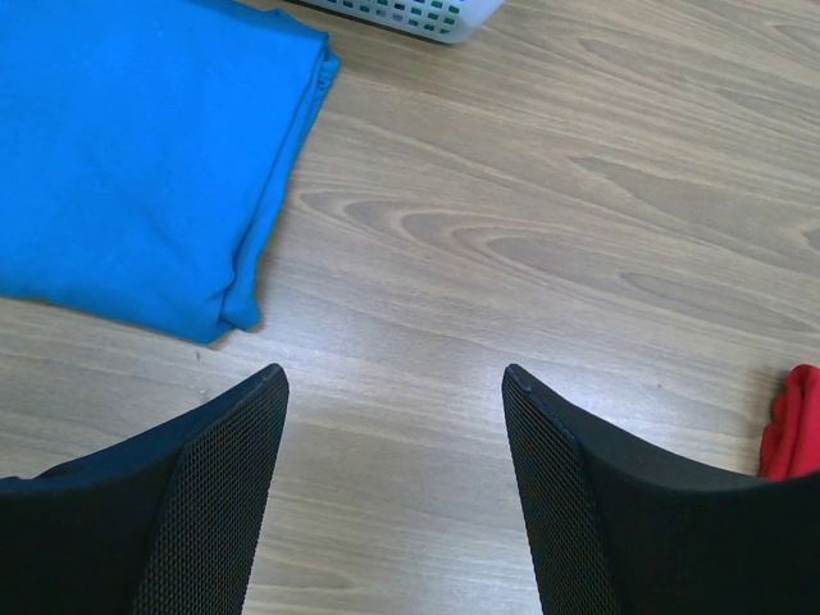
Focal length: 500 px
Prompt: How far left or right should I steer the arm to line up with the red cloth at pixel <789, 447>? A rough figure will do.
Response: 24 cm right

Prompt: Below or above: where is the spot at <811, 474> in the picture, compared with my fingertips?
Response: Below

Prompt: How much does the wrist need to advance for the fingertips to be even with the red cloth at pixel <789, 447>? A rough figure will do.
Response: Approximately 5 cm

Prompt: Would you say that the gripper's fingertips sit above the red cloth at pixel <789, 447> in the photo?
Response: Yes

